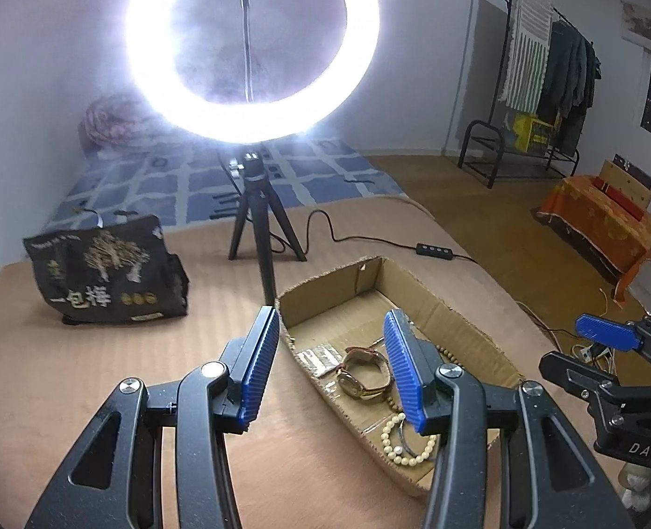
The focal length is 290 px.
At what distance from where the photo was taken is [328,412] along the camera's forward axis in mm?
277

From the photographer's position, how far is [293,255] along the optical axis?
0.47 meters

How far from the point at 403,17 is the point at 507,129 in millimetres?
1018

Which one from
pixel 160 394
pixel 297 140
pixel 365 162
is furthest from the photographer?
pixel 297 140

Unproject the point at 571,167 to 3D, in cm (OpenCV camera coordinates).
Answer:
(262.7, -96.4, 209.8)

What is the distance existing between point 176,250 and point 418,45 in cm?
179.5

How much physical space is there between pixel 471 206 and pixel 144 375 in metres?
1.53

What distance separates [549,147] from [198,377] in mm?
2653

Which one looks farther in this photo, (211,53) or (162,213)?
(162,213)

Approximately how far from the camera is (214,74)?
0.751 ft

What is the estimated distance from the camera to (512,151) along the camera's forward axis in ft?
5.20

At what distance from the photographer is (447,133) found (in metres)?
1.86

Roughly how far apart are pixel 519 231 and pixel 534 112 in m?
1.08

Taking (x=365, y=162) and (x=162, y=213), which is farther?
(x=365, y=162)

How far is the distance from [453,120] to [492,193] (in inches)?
27.24

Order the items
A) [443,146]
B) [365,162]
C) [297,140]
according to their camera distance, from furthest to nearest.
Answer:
[443,146], [297,140], [365,162]

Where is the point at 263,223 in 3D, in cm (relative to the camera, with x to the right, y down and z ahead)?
(-7.6, -5.0, 34.4)

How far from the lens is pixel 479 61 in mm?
1494

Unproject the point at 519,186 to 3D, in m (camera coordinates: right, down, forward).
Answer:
(1.401, -0.535, 1.680)

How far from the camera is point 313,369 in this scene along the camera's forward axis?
0.31 metres

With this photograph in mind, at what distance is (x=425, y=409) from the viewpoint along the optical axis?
0.07 m

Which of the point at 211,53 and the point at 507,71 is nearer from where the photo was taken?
the point at 211,53

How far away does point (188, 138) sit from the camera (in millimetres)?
895
